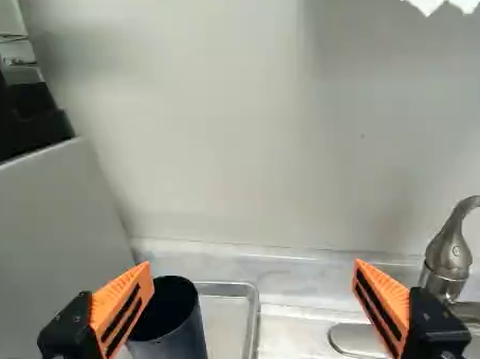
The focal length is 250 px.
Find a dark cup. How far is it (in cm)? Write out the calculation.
Pixel: (166, 342)
Endpoints: (130, 351), (204, 340)
Apparent span = √((204 − 130)² + (351 − 340)²) = 75 px
Actual span ≈ 7.8 cm
Depth = focal length × actual span / apparent span = 250 × 7.8 / 75 = 26.0 cm
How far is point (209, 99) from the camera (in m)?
0.37
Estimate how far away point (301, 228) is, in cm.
44.7
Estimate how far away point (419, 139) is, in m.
0.35
